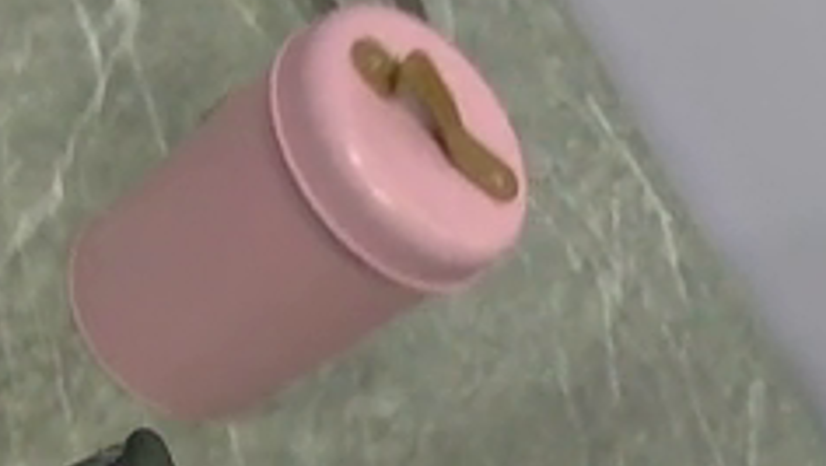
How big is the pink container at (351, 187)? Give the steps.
Actual size ≈ 18.8 cm
Opposite edges: (130, 390), (477, 74)
Apparent size = √((477 - 130)² + (390 - 74)²) = 469 px
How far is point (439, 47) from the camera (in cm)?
51.7
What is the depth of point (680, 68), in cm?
98.1
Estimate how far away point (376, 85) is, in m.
0.47
